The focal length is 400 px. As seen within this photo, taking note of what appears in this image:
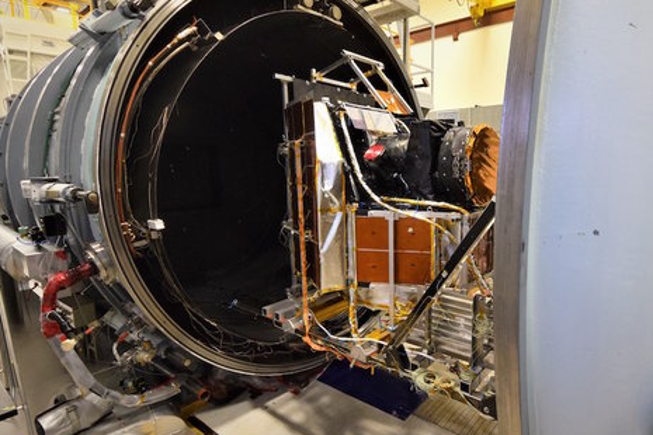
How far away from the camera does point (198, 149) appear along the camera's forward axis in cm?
197

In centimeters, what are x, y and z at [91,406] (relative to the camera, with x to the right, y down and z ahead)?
(-92, 78, 189)

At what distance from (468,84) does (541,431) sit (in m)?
6.98

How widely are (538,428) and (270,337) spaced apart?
1714 millimetres

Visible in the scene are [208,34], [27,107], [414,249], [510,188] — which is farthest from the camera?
[27,107]

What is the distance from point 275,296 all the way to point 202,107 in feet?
3.33

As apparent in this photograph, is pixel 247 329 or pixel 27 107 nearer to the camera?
pixel 247 329

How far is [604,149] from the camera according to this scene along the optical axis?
497mm

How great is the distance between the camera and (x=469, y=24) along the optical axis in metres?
6.49

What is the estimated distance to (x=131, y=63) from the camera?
1731 millimetres

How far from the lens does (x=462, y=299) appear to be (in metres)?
1.69

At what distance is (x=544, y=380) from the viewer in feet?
1.85

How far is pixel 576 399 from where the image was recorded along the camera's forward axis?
55cm

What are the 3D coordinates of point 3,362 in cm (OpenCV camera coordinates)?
(-156, 73, 239)

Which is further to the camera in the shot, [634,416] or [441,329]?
[441,329]

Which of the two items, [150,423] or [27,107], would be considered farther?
[27,107]

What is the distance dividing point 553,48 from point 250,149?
5.71ft

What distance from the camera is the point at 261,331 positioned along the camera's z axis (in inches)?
85.4

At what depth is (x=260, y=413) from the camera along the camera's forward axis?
2.23 meters

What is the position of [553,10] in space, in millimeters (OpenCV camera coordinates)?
(322, -293, 516)

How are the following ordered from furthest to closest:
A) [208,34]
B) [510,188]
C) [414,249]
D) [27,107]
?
[27,107]
[208,34]
[414,249]
[510,188]

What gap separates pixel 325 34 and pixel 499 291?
78.4 inches

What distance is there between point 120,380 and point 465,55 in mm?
6625
